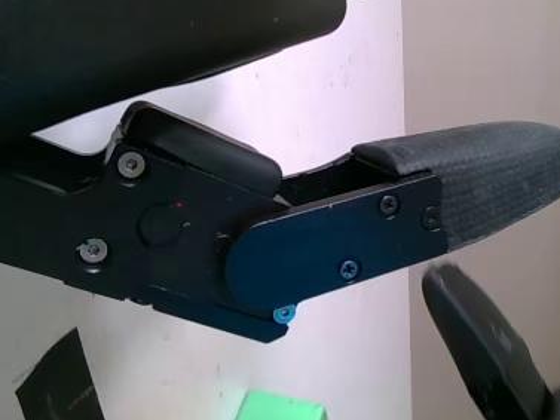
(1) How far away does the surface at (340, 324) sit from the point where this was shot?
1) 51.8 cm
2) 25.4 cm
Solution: 2
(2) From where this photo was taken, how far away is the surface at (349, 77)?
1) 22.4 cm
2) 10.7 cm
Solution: 1
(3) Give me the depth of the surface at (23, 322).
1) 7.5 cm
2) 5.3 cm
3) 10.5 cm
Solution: 3
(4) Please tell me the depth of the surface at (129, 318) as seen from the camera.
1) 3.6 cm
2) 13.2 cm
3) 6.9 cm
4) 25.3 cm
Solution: 2
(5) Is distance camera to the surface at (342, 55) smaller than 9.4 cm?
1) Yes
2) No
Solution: 2
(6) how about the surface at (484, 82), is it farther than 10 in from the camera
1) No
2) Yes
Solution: 2
